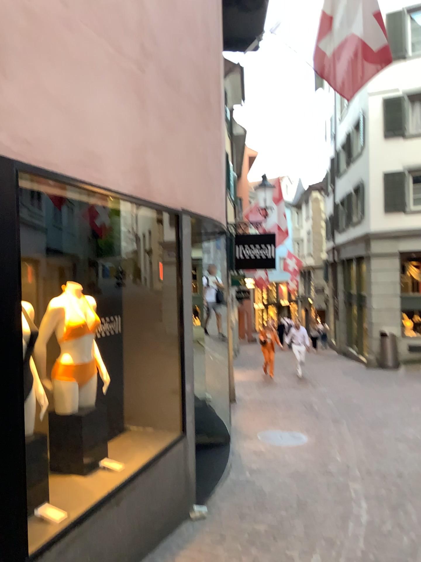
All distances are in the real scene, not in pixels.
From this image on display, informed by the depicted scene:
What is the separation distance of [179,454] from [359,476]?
2.02m

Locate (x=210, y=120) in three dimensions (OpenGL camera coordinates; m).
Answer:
(0.01, 1.49, -4.51)

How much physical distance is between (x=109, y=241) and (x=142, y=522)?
211 cm

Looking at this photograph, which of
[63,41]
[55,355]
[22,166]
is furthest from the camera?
[55,355]

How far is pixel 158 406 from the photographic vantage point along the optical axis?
3.82m

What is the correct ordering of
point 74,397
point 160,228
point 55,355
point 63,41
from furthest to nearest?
point 160,228 > point 55,355 > point 74,397 > point 63,41

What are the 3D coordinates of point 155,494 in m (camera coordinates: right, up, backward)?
(-0.38, -1.55, -3.29)

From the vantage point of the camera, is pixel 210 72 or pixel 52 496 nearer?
pixel 52 496

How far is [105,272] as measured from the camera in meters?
3.84

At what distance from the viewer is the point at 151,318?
382 cm

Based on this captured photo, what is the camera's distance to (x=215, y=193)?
14.6 feet

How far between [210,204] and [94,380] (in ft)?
6.45

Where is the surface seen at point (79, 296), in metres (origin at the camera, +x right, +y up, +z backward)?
(-0.88, -0.14, -3.13)

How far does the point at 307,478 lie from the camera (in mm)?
4520

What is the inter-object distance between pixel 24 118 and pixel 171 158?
5.43ft

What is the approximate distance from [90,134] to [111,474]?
2.05m

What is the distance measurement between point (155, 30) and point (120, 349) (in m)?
2.52

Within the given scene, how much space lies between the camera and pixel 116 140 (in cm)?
290

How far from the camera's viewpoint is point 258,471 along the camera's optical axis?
468cm

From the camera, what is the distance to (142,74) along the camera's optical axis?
3.26m

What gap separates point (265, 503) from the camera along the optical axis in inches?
155

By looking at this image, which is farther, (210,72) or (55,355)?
(210,72)
